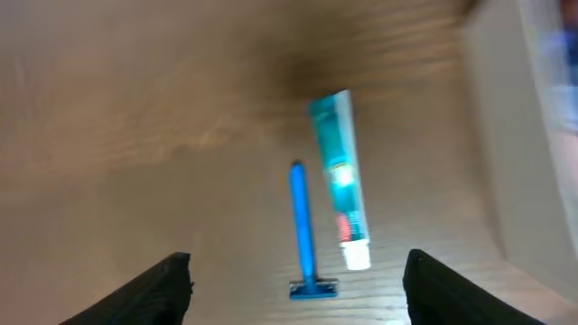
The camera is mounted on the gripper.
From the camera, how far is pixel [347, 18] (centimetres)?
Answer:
~25.3 centimetres
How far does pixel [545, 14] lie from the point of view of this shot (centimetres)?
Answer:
~22.2 centimetres
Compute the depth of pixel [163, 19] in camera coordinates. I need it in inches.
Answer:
~11.4 inches
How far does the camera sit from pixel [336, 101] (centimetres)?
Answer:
~24.7 centimetres
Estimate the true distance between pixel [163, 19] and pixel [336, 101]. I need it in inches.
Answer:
~7.6 inches
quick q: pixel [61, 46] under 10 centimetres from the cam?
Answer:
no
